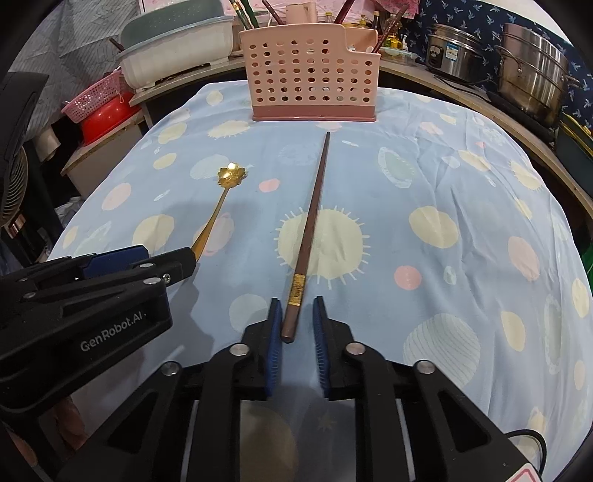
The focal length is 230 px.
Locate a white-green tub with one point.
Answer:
[174, 63]

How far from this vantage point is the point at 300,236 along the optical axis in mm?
162

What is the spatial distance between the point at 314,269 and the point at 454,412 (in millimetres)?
114

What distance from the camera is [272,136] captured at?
26.4cm

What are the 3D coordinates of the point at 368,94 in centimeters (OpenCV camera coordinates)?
(9.8, -21.7, 25.8)

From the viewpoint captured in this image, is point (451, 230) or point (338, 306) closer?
point (338, 306)

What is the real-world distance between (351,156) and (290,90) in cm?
14.5

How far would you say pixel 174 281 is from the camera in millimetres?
113

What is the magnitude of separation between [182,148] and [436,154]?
33.4 cm

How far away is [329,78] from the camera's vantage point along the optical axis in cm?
24.3

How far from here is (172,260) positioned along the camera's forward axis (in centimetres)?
12.0

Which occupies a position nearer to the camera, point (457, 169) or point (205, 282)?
point (205, 282)

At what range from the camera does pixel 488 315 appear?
113mm

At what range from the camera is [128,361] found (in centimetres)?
10.6

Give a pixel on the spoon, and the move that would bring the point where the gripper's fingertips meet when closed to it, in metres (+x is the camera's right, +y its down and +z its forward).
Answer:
(219,204), offset (-0.071, -0.076, 0.062)

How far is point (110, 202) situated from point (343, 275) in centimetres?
27.9

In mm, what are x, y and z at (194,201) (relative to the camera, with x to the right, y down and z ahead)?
(-98, -45, 197)

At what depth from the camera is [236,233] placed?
0.552ft

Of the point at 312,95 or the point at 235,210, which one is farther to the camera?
the point at 312,95
